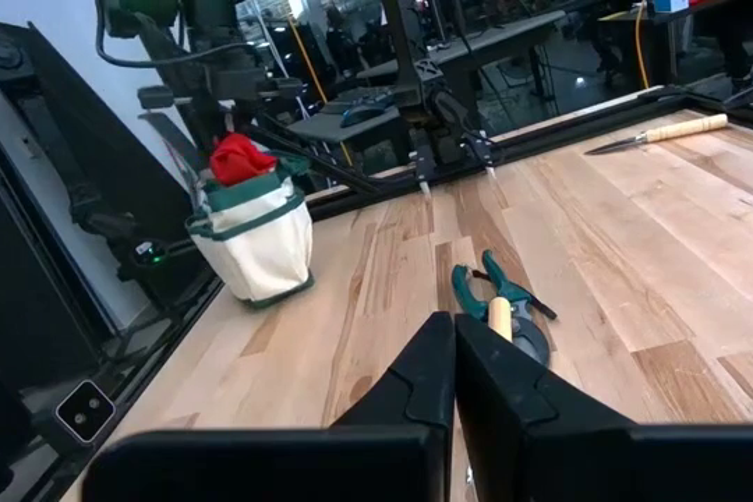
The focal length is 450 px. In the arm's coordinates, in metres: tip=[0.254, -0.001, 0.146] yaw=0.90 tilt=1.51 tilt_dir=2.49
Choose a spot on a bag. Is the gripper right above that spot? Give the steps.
Bag: pixel (250, 223)
Where the gripper would land: below the image
Offset right in the image ≈ -0.219 m
Offset up in the image ≈ 0.371 m
Image right, in the arm's axes = (cos(yaw), sin(yaw)) = (cos(0.90), sin(0.90)) = (0.622, 0.783)
Image up, in the arm's axes = (-sin(yaw), cos(yaw)) = (-0.783, 0.622)
Move = offset right · image right + offset up · image up = -0.219 · (0.622, 0.783) + 0.371 · (-0.783, 0.622) = (-0.427, 0.059) m
Target = tip + move = (0.254, -0.001) + (-0.427, 0.059) = (-0.173, 0.058) m
Length of the move = √((-0.427)² + 0.059²) = 0.431 m
Lined up (within 0.02 m)? 0.431 ≥ 0.02, so no
